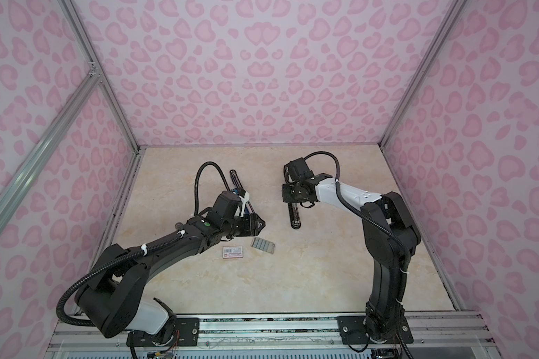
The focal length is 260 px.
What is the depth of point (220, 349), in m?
0.722
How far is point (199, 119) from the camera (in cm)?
114.5
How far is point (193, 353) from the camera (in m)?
0.719
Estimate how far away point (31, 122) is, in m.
0.683
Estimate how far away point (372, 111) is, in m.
1.132
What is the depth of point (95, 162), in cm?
96.7
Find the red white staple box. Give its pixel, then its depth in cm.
(228, 252), 88.8 cm
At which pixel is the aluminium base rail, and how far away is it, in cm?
(207, 337), 74.4 cm
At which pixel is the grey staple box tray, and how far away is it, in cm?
(263, 244), 91.8 cm
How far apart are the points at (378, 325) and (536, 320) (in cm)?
37.6
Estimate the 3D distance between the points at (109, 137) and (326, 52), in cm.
90.3
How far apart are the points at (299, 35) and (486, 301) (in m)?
1.006
